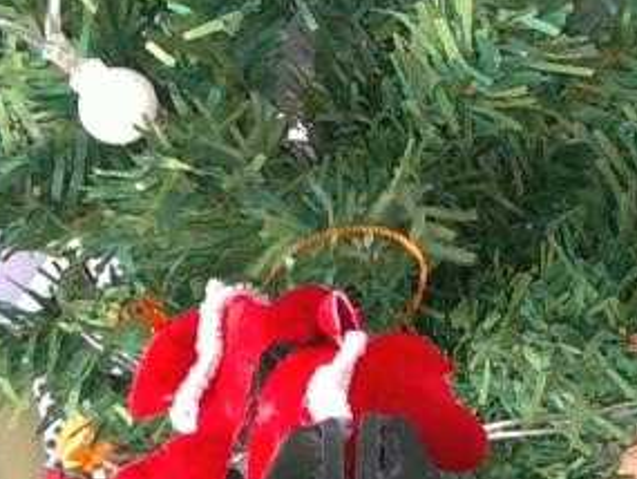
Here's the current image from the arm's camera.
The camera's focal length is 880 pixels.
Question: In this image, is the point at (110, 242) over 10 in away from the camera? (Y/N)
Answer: N

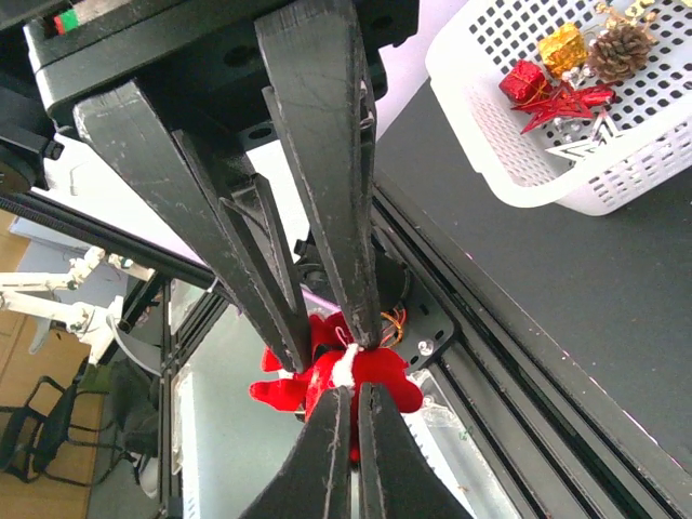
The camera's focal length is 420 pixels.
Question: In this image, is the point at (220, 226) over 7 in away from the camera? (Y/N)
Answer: N

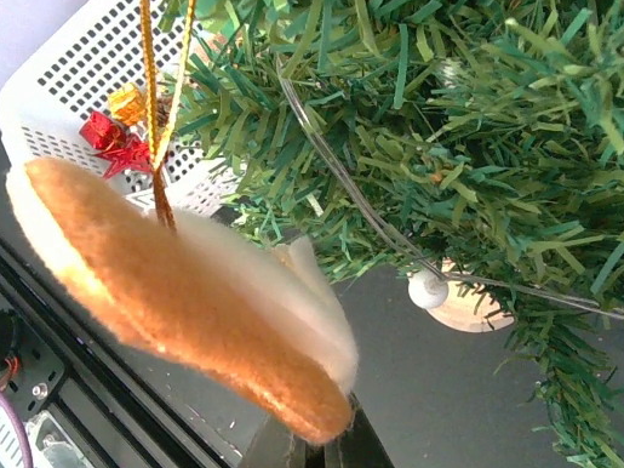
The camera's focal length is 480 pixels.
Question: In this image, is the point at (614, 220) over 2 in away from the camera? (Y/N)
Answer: Y

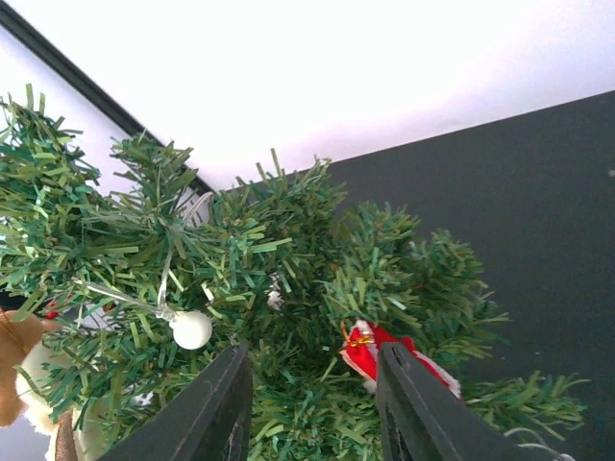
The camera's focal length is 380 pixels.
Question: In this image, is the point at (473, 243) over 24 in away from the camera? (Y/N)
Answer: N

